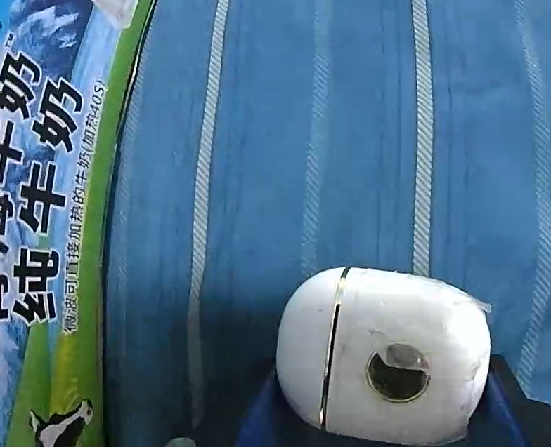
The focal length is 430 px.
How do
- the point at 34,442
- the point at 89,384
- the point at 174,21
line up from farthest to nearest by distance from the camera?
the point at 174,21 → the point at 89,384 → the point at 34,442

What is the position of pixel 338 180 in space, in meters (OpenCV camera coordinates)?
(0.018, -0.012, 0.122)

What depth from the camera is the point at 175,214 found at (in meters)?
0.136

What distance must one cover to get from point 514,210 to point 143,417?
136 millimetres

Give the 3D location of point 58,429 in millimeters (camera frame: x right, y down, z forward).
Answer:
(-67, 57, 104)

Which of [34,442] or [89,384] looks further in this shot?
[89,384]

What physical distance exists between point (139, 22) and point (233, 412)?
0.130 m

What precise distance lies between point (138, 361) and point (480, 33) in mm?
153

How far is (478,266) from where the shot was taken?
0.356ft

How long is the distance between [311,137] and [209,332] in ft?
0.217

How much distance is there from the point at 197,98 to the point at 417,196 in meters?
0.078

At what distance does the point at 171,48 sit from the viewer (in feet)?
0.474

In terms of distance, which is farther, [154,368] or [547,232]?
[154,368]

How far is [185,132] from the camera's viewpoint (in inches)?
5.44

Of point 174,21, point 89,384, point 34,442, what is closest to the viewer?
point 34,442

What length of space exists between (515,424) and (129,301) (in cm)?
11.9

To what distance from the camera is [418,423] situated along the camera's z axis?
87mm

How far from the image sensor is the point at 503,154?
110mm

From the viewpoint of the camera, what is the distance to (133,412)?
134mm

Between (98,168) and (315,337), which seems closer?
(315,337)

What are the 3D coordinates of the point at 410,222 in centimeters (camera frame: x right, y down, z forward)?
(3.7, 0.0, 11.5)

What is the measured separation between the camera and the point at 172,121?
14.0 centimetres

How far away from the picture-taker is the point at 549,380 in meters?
0.099
